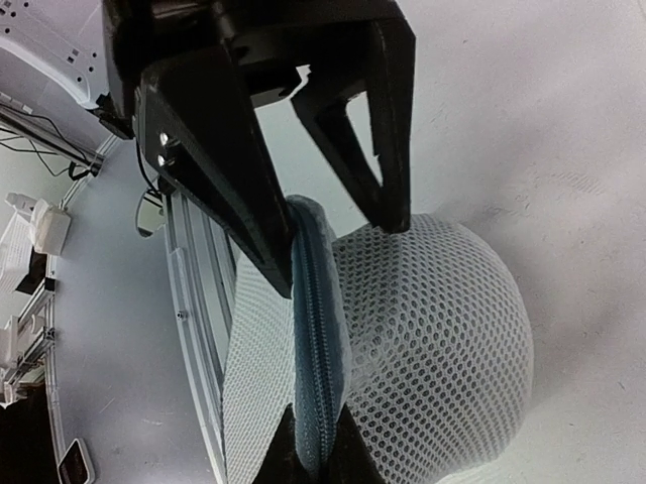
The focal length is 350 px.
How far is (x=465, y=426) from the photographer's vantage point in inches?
4.48

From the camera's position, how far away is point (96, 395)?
424 millimetres

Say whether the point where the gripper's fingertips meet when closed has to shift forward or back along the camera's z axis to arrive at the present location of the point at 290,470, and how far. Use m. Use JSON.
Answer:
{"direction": "back", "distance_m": 0.032}

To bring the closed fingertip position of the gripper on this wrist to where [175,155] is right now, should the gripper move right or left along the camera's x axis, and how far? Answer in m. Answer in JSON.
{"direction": "left", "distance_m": 0.050}

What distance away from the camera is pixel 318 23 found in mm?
91

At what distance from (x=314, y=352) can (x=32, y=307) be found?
2.841ft

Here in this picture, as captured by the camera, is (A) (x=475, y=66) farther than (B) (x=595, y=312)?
Yes

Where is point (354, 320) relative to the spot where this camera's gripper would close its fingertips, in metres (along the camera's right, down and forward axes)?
(0.012, -0.026, 0.015)

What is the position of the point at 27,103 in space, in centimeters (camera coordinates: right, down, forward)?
(-55.3, -26.7, 46.8)

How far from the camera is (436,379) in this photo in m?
0.11

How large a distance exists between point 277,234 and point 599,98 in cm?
30.3

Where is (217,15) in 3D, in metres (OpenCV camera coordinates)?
(-0.027, -0.063, 0.079)

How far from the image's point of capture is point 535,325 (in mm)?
202

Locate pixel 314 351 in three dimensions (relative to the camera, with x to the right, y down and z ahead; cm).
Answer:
(0.0, 2.4, 7.4)

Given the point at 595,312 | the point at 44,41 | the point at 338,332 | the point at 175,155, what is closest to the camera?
the point at 338,332

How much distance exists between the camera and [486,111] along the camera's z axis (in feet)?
0.87

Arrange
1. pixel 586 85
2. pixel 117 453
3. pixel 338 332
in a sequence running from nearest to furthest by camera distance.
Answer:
pixel 338 332, pixel 586 85, pixel 117 453

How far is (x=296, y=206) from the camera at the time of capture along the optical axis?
0.11 m

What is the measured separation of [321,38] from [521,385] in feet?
0.52

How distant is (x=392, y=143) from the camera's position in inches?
4.69

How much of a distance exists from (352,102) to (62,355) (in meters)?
0.67

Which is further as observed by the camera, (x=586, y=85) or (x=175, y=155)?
(x=586, y=85)

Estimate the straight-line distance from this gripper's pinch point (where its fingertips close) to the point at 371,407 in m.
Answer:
0.02

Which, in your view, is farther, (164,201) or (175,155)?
(164,201)

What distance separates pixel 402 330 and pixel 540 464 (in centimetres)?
18.4

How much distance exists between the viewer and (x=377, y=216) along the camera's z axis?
0.14 meters

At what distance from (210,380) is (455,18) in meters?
0.47
